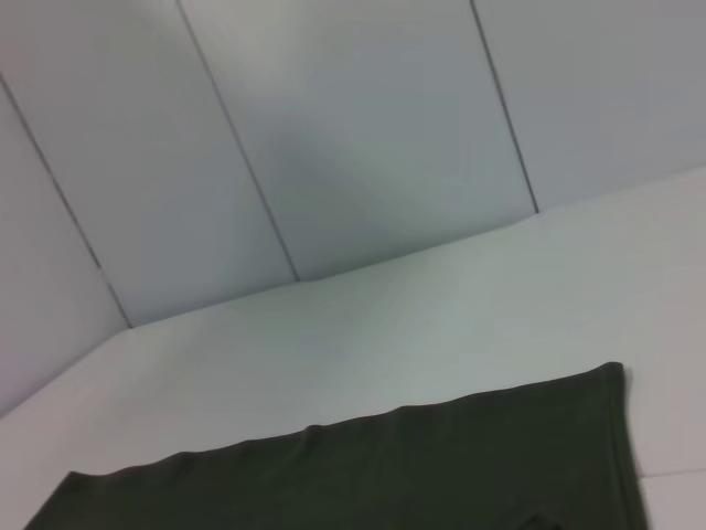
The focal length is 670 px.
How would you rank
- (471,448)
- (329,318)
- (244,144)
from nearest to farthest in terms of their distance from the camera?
1. (471,448)
2. (329,318)
3. (244,144)

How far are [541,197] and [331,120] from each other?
317mm

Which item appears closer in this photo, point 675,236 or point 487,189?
point 675,236

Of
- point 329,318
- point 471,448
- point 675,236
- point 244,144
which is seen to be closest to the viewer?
point 471,448

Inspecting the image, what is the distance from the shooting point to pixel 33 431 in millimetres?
886

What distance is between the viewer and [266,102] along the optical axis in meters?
0.995

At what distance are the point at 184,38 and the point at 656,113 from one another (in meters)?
0.671

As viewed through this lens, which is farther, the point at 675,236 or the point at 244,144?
the point at 244,144

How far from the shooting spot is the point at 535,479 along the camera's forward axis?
409 mm

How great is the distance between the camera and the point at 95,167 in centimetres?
115.8

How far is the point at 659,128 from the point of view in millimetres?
865

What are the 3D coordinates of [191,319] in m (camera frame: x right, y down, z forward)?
(-0.287, 0.089, 1.146)

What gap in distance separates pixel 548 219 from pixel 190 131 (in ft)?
1.857

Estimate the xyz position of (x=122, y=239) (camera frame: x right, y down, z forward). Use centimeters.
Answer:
(-42.0, -5.1, 119.6)

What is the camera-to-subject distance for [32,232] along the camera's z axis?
1149 millimetres

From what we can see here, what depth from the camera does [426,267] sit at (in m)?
0.908

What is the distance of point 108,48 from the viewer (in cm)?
106.1

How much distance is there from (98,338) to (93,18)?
54.7cm

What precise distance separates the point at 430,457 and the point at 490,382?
0.321 feet

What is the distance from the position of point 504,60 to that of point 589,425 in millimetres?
574

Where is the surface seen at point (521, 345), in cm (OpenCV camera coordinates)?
(14.2, 6.8, 58.7)

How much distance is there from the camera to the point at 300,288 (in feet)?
3.461
